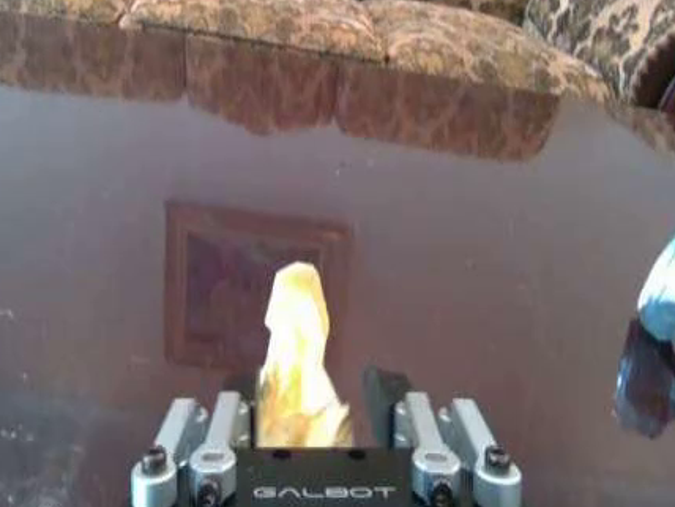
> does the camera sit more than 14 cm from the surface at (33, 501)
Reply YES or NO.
YES.
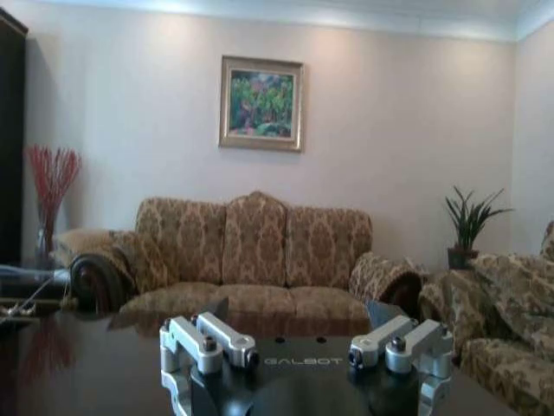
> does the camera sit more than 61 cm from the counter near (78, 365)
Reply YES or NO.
YES.
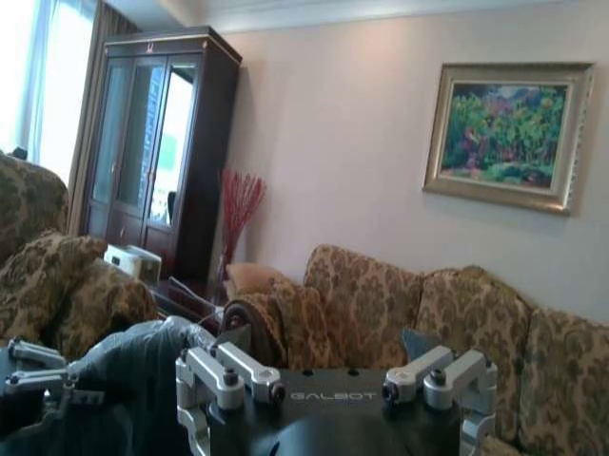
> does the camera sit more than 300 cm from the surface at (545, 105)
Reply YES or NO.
NO.
